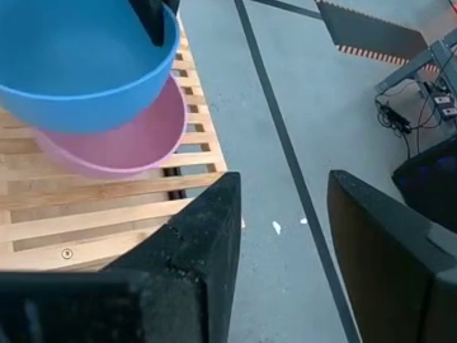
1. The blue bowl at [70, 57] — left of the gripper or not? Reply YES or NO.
YES.
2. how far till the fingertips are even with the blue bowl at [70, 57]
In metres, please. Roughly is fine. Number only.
0.27
